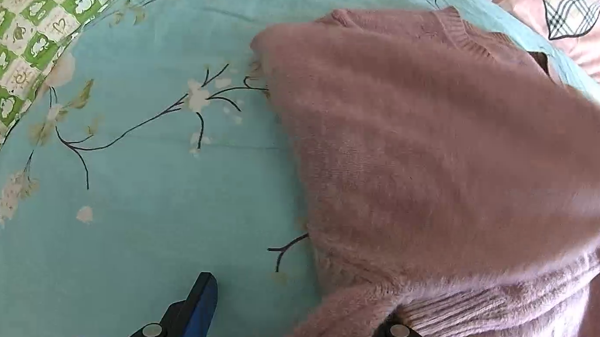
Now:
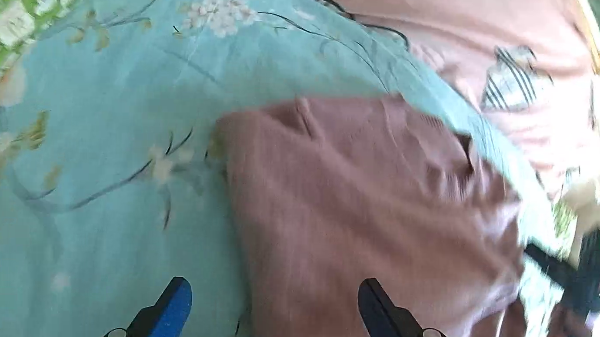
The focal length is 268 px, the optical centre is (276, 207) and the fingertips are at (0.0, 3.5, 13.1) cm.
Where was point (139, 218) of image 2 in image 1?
[172, 143]
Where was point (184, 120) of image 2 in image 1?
[220, 56]
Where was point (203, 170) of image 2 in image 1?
[242, 91]
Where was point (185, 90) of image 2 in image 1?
[219, 33]
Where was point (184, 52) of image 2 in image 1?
[215, 6]
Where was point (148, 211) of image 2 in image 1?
[182, 136]
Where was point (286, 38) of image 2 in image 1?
out of view
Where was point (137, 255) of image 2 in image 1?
[169, 178]
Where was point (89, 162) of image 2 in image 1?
[129, 107]
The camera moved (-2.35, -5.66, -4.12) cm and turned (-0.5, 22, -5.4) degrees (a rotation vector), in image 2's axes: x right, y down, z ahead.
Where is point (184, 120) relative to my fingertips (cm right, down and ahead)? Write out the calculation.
In image 1: (220, 56)
Lens distortion: too large to triangulate
Estimated depth ≈ 18.8 cm
Right of the camera ≈ -7.0 cm
Down from the camera ≈ -6.6 cm
Offset = (right, down, depth) - fingertips = (-7.0, -6.6, 18.8) - (0.0, 3.5, 13.1) = (-7.0, -10.1, 5.7) cm
Between the fingers? no
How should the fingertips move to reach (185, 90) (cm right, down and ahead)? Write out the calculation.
In image 1: (219, 33)
Lens distortion: too large to triangulate
Estimated depth ≈ 19.2 cm
Right of the camera ≈ -7.3 cm
Down from the camera ≈ -9.5 cm
Offset = (right, down, depth) - fingertips = (-7.3, -9.5, 19.2) - (0.0, 3.5, 13.1) = (-7.3, -13.0, 6.1) cm
Between the fingers? no
